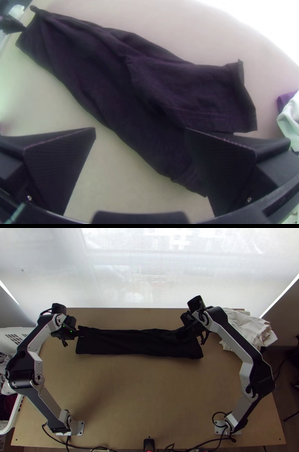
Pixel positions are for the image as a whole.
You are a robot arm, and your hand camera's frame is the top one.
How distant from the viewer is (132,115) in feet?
0.75

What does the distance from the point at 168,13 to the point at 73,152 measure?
29.6cm

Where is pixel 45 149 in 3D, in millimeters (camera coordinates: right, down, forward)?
(-46, 18, 50)

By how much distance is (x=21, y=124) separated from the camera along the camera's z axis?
0.954 feet

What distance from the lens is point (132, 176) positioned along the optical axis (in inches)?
9.58

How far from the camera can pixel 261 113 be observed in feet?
0.70

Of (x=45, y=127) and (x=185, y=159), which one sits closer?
(x=185, y=159)

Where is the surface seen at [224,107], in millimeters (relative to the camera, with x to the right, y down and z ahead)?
(105, -4, 181)

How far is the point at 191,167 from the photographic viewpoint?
18.8 centimetres

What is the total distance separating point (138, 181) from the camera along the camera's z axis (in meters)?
0.24

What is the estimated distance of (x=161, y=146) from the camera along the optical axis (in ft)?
0.67

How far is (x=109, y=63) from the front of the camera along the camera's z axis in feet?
0.81

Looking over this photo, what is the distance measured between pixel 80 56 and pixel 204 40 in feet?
0.84

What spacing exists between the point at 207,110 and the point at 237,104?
0.158ft

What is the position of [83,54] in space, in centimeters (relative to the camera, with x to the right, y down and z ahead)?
(-13.7, -11.7, 25.8)

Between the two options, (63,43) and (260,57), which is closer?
(260,57)

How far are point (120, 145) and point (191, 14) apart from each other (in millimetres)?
298

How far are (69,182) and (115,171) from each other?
19.1 centimetres

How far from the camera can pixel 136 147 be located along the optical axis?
226 millimetres

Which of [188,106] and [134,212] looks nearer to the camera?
[188,106]

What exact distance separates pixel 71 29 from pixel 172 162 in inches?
14.23
